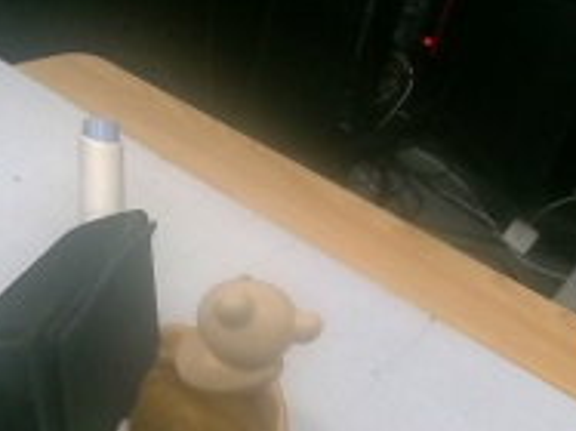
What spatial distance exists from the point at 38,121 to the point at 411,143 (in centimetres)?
166.9

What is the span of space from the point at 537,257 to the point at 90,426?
175.9 centimetres

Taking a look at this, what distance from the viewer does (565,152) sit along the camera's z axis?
1.574 metres

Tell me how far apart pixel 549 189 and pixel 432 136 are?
0.471m

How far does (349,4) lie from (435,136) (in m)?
0.603

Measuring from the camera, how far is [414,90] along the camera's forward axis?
1.937m

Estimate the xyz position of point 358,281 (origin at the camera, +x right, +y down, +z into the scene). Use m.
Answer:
(0.039, 0.036, 0.362)

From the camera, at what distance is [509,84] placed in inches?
66.87

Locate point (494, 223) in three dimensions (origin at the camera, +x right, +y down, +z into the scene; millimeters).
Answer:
(568, 21, 1807)

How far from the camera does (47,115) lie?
1.464 ft

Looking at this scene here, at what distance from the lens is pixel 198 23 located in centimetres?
136.8

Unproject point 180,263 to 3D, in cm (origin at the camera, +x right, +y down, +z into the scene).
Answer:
(-5.5, 2.5, 35.0)

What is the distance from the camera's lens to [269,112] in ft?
5.180

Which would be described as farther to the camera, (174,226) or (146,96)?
(146,96)

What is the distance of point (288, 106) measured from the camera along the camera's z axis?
1.604m

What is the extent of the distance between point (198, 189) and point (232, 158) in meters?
0.075

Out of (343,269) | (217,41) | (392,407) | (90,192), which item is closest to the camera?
(90,192)

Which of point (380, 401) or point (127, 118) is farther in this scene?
point (127, 118)

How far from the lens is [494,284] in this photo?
0.413 m

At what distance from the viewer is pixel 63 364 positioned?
0.224 feet

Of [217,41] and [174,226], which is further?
[217,41]

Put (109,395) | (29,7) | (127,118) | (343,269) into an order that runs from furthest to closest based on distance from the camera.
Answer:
(29,7)
(127,118)
(343,269)
(109,395)

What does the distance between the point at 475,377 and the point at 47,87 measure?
375 millimetres
